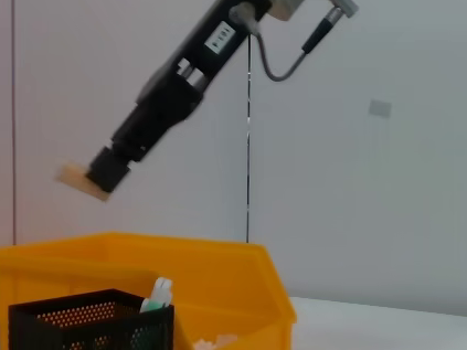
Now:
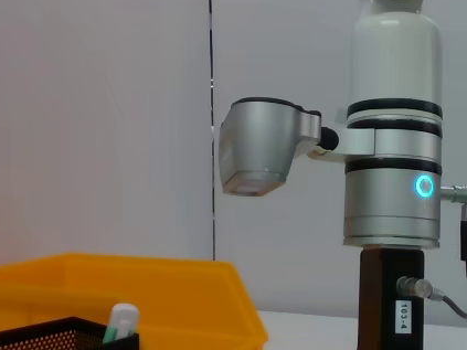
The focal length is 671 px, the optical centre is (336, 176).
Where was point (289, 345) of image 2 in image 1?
[318, 329]
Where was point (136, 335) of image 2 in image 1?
[171, 306]
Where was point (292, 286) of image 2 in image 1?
[322, 273]
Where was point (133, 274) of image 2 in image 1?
[169, 253]
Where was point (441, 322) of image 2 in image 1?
out of view
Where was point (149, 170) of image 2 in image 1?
[187, 156]
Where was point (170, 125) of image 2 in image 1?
[208, 113]
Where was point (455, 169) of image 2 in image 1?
out of view
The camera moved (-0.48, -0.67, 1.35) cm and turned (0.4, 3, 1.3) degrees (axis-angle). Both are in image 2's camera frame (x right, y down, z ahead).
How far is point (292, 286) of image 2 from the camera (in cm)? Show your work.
Match in image 1: (322, 273)
Lens distortion: small
Without the rotation = (322, 273) rotated by (-0.4, -3, -1.3) degrees = (289, 279)
Disparity in y = 279 - 286 = -7 px, too small to triangulate
Depth ≈ 90.8 cm
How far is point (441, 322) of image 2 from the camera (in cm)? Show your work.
Match in image 1: out of view, so can't triangulate
Depth ≈ 85.4 cm
